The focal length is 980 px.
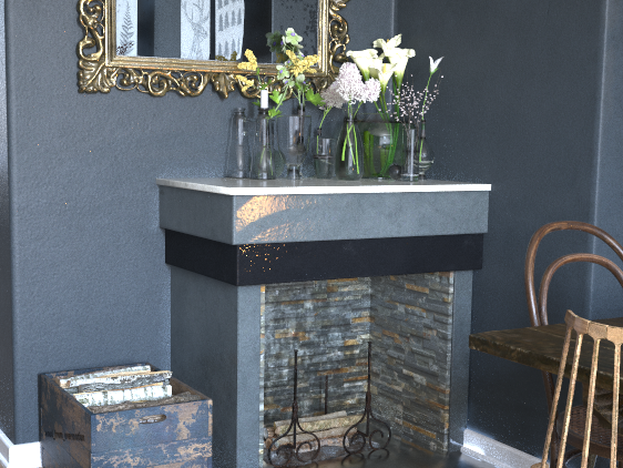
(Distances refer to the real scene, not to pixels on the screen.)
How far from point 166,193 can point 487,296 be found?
1.18 metres

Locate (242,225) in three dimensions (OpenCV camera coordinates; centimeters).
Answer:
(-21, -2, 296)

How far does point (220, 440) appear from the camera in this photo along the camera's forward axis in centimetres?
320

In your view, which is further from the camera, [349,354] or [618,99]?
[349,354]

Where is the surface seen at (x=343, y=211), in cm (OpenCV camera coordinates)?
(10, -7, 314)

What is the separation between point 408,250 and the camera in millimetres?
3306

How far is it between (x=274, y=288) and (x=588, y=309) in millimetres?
1182

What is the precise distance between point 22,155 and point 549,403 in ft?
6.06

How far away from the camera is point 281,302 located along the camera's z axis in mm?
3702

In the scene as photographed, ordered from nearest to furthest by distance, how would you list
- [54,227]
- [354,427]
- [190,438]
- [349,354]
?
[190,438]
[54,227]
[354,427]
[349,354]

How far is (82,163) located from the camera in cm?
332

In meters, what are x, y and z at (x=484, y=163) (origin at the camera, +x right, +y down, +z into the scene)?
(0.61, -0.25, 3.45)

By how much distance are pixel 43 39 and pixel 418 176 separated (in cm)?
136

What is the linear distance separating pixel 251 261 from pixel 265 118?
639 millimetres

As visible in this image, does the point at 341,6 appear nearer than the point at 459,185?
No

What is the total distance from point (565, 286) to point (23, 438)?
1865 millimetres

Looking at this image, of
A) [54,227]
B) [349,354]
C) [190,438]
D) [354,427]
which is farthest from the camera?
[349,354]

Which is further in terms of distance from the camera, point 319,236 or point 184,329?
point 184,329

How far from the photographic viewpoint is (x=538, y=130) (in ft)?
10.5

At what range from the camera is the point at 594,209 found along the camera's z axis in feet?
9.89

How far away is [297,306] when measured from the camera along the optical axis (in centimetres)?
374

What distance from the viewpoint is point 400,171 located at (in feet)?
11.6

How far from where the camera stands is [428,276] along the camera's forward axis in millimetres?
3569
